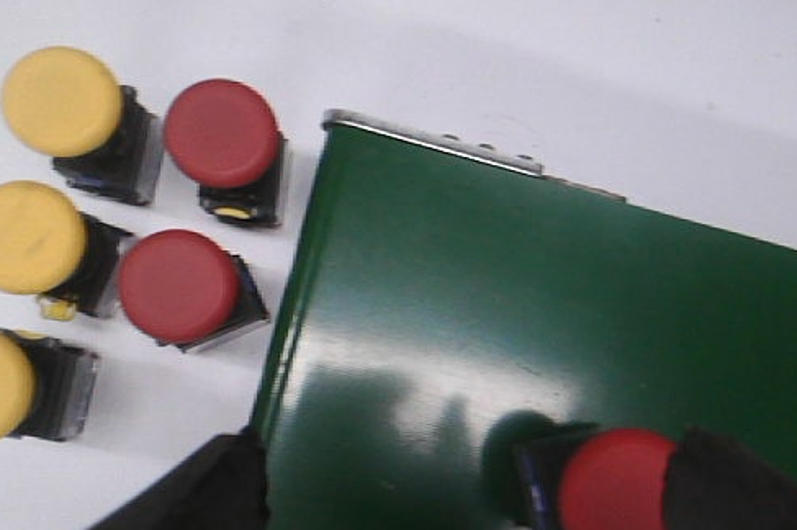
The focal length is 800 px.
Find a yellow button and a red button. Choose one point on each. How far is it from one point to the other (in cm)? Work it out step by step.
Yellow button: pixel (61, 95), depth ≈ 26.9 cm
Red button: pixel (221, 125), depth ≈ 27.4 cm
Difference in the image plane ≈ 5.2 cm
Depth difference = 27.4 - 26.9 = 0.5 cm
Total distance = sqrt(difference in the image plane^2 + depth difference^2) = sqrt(5.2^2 + 0.5^2) = 5.2 cm
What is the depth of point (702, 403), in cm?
28.8
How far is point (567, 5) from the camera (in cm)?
37.3
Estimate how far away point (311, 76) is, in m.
0.355
